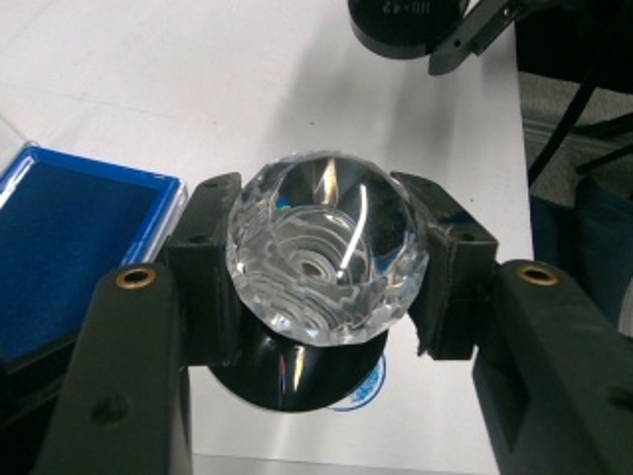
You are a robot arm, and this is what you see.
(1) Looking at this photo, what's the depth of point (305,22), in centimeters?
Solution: Its depth is about 31.9 centimeters.
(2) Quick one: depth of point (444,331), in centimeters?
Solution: It's about 7.4 centimeters away.
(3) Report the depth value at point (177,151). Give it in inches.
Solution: It's 9.5 inches away.
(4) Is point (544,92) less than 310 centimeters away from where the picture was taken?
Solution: yep
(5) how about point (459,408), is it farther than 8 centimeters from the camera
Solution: yep
